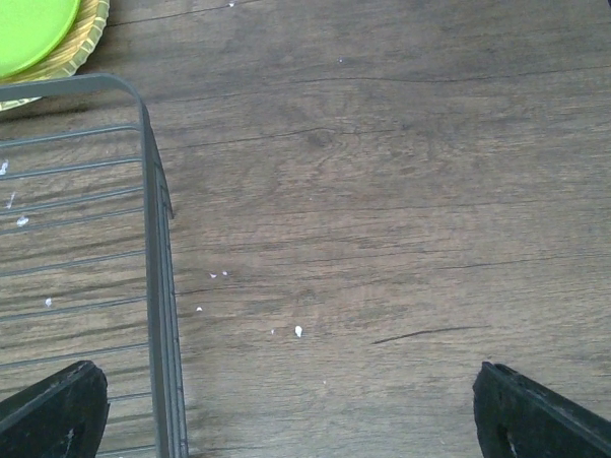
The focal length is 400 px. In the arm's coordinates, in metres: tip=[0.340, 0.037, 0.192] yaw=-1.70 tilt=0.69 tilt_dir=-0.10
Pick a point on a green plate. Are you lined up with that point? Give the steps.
Green plate: at (7, 35)
Going straight down, the gripper lands at: (296, 359)
Error right in the picture: about -0.225 m
Error up in the picture: about 0.244 m
Picture right, in the arm's axes = (cos(yaw), sin(yaw)) = (cos(-1.70), sin(-1.70)) = (-0.129, -0.992)
Picture up, in the arm's axes = (-sin(yaw), cos(yaw)) = (0.992, -0.129)
Move = error right * picture right + error up * picture up = -0.225 * (-0.129, -0.992) + 0.244 * (0.992, -0.129) = (0.271, 0.192) m
Goal = tip + move = (0.340, 0.037) + (0.271, 0.192) = (0.611, 0.229) m
Distance to move = sqrt(0.271^2 + 0.192^2) = 0.332 m
Lined up (within 0.02 m)? 0.332 >= 0.02, so no
